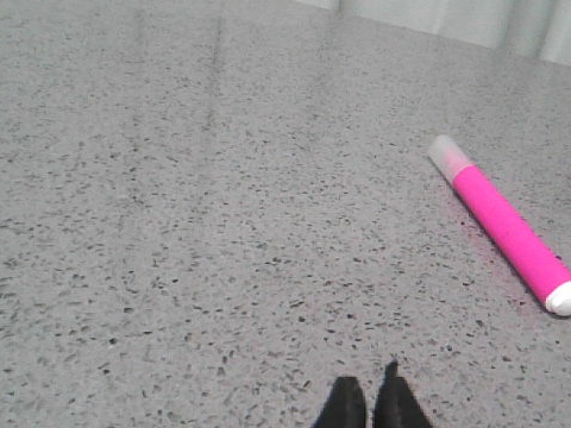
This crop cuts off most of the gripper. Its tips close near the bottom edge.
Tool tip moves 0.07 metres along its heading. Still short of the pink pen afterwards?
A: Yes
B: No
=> A
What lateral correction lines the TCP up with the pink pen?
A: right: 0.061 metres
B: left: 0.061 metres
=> A
